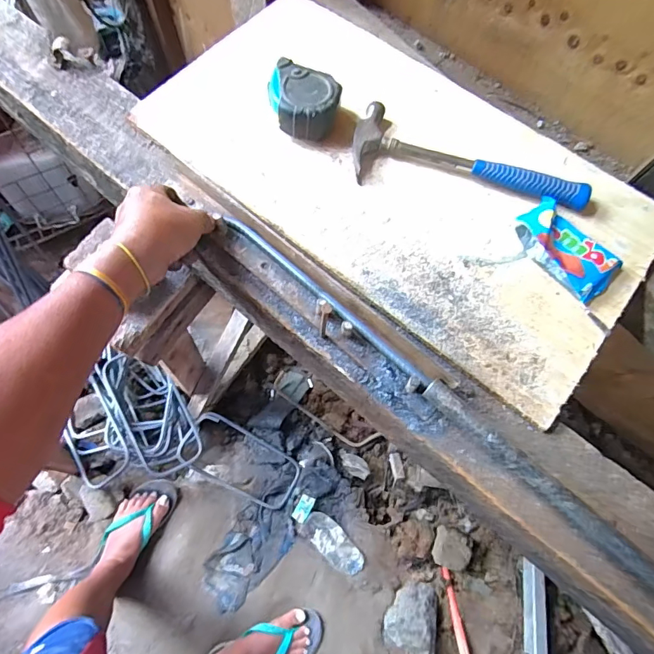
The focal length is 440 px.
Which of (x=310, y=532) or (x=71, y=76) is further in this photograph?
(x=310, y=532)

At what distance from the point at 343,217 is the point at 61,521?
106.5cm

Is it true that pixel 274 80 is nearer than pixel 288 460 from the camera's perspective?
Yes

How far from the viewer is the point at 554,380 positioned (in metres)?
0.431

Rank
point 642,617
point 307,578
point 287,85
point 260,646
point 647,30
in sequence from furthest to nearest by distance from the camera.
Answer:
point 307,578
point 260,646
point 647,30
point 287,85
point 642,617

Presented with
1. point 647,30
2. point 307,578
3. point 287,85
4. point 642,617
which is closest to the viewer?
point 642,617

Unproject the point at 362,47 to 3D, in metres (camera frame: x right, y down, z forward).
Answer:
(0.047, -0.375, 0.595)

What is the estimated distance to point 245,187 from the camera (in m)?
0.496

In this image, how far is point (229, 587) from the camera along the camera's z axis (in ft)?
3.475

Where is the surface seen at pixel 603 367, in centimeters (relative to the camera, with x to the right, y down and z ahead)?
(66.9, 9.9, 107.4)

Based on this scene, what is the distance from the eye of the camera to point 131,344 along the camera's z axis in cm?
57.1

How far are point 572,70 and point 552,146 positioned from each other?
0.182 m

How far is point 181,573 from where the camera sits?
105.8 centimetres

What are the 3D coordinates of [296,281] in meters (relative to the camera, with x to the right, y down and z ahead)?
(-0.032, -0.047, 0.462)

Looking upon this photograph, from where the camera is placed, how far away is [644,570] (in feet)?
1.157

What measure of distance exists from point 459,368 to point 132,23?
4.559ft

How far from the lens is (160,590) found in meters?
1.038

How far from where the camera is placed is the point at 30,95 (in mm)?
550

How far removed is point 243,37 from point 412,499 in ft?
3.651

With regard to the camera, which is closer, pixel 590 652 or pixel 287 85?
pixel 287 85

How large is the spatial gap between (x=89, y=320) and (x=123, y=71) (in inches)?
52.23

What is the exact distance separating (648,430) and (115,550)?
139.1 centimetres

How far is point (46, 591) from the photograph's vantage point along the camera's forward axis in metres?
1.056
